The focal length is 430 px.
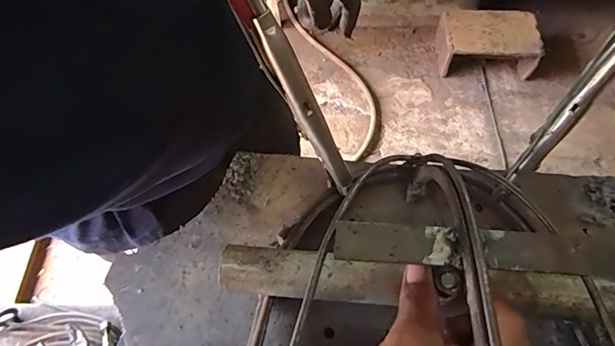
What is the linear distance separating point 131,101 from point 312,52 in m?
1.29

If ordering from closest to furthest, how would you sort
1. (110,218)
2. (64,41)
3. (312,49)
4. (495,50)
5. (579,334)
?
(64,41)
(579,334)
(110,218)
(495,50)
(312,49)

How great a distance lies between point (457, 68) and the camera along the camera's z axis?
1.51 meters

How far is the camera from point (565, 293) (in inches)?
11.16

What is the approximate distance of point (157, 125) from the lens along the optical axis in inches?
11.50

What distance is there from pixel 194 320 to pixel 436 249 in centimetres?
18.5

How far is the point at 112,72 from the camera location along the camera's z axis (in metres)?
0.28

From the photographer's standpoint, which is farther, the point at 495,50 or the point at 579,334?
the point at 495,50

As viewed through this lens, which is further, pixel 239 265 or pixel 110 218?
pixel 110 218

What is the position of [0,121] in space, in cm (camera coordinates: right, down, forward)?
(-17.6, -2.9, 24.7)

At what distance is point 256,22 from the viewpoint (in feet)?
0.74

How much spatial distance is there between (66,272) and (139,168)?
104.2 cm

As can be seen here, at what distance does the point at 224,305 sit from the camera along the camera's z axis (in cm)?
32.1

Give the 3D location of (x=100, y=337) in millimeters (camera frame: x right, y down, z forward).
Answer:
(-280, 223, 585)

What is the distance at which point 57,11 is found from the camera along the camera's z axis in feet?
0.86

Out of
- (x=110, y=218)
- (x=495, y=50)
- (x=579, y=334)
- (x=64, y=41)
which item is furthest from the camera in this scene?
(x=495, y=50)

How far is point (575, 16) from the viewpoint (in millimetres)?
1670

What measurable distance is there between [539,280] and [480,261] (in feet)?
0.31

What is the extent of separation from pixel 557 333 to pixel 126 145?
0.34 meters

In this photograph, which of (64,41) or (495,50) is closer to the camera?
(64,41)

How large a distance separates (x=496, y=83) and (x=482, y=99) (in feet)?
0.34

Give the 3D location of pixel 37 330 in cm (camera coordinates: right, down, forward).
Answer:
(-37.3, 21.7, 59.6)

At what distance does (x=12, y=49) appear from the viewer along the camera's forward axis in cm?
25.4
